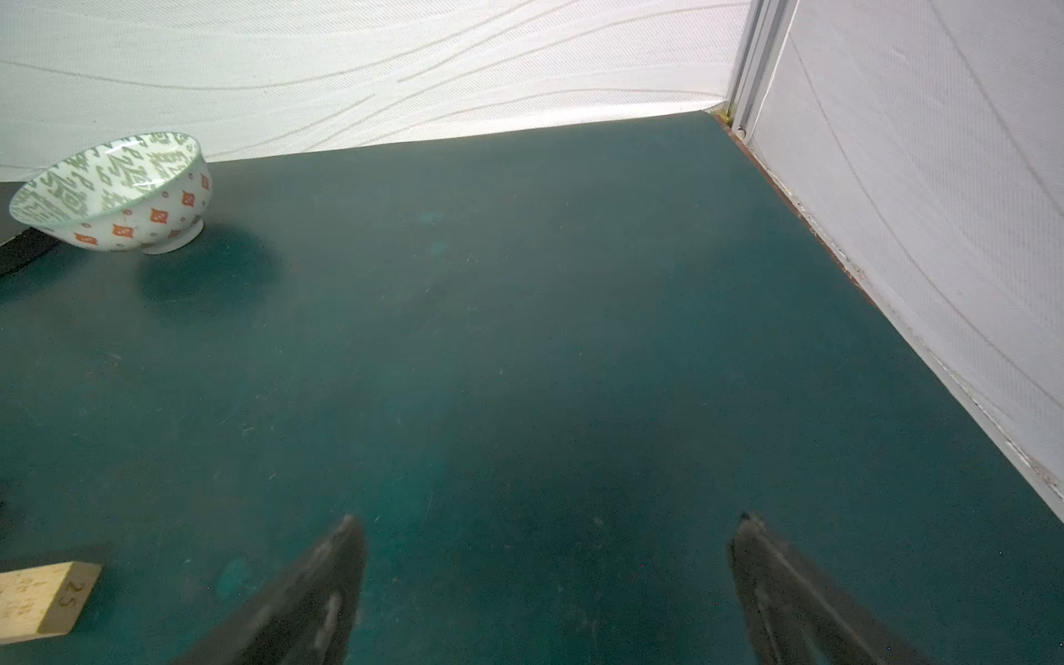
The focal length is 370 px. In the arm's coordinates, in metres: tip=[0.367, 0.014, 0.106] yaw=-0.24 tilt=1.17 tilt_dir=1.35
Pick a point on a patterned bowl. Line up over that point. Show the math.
Patterned bowl: at (134, 213)
Going straight down, the gripper lands at: (546, 598)
Error right in the picture: about -0.310 m
Error up in the picture: about 0.218 m
Picture right, in the arm's axes = (cos(yaw), sin(yaw)) = (cos(-0.24), sin(-0.24)) = (0.971, -0.238)
Picture up, in the arm's axes = (-sin(yaw), cos(yaw)) = (0.238, 0.971)
Move = error right * picture right + error up * picture up = -0.310 * (0.971, -0.238) + 0.218 * (0.238, 0.971) = (-0.249, 0.285) m
Target = tip + move = (0.367, 0.014) + (-0.249, 0.285) = (0.118, 0.299) m
Distance to move = sqrt((-0.249)^2 + 0.285^2) = 0.378 m
Already lined up (within 0.02 m)? 0.378 >= 0.02, so no
